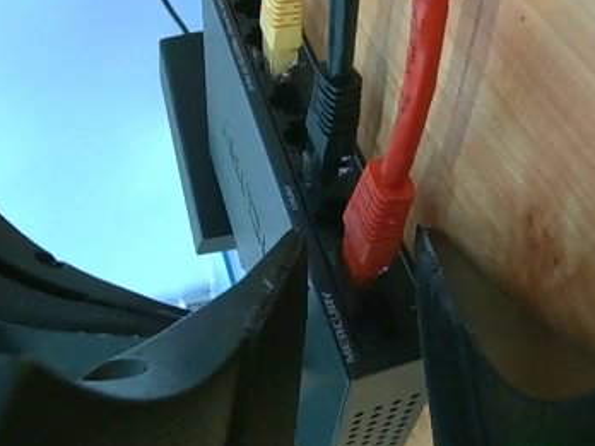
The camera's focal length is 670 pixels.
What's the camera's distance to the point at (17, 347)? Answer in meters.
0.196m
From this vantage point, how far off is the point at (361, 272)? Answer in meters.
0.154m
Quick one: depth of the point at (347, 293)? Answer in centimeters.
15.6cm
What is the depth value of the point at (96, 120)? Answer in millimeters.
545mm
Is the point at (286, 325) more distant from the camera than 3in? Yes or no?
yes
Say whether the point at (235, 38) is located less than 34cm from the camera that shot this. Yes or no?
yes
